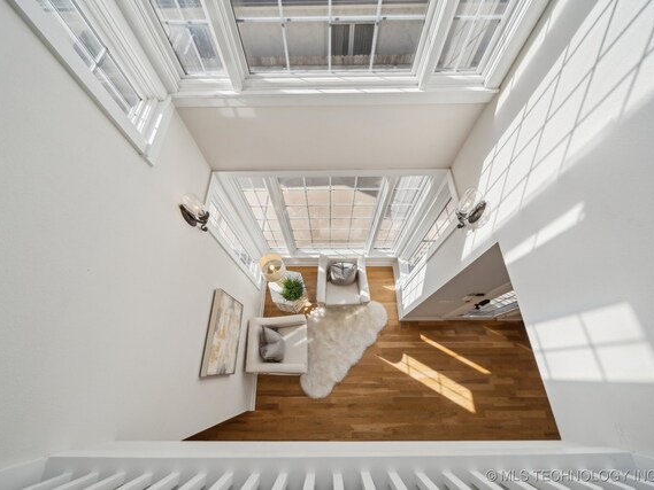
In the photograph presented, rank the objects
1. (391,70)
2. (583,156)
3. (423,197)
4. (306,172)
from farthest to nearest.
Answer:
1. (423,197)
2. (306,172)
3. (391,70)
4. (583,156)

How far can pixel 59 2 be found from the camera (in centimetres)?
111

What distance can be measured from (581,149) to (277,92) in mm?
1916

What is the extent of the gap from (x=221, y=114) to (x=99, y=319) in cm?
170

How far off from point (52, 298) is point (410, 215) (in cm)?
361

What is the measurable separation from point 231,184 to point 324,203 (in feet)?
4.17

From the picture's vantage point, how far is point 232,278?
2.90 meters

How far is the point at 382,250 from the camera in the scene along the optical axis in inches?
177

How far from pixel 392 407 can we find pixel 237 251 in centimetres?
305

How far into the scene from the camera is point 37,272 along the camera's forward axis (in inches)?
35.2

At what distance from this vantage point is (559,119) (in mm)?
1195

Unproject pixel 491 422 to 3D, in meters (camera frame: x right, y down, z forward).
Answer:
(2.13, 2.31, 3.02)

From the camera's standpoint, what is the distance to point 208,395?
7.22 ft

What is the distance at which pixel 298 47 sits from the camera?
1795 mm

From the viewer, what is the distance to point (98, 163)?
1.16 metres

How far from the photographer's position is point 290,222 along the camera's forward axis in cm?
372

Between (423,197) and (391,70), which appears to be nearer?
(391,70)

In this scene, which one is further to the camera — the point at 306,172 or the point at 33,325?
the point at 306,172

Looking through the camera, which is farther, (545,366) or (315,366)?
(315,366)

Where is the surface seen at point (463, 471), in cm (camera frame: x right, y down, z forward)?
(51, 84, 87)

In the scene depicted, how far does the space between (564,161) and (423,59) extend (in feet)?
4.19

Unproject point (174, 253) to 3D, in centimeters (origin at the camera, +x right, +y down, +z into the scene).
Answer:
(-117, 6, 176)

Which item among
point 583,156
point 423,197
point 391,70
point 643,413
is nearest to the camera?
point 643,413
